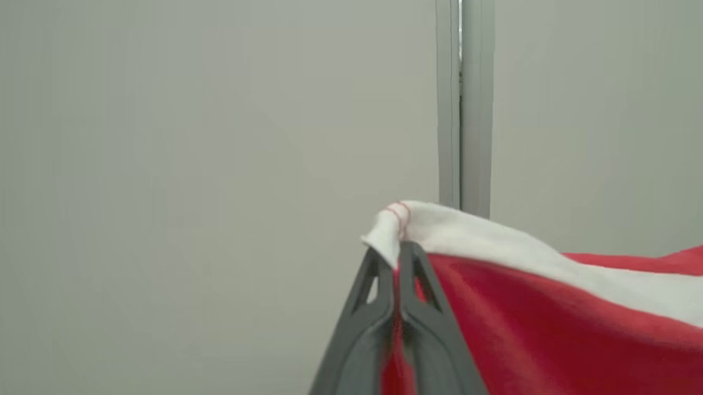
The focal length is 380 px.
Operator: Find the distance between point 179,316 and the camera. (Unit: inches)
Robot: approximately 18.4 in
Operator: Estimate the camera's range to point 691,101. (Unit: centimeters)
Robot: approximately 52.7 cm
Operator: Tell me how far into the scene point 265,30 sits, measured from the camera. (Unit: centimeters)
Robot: approximately 43.0 cm
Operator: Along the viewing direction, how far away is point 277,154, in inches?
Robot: approximately 17.9 in
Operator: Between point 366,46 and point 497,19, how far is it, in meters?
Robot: approximately 0.171 m
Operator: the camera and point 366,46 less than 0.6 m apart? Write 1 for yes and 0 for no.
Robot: 1
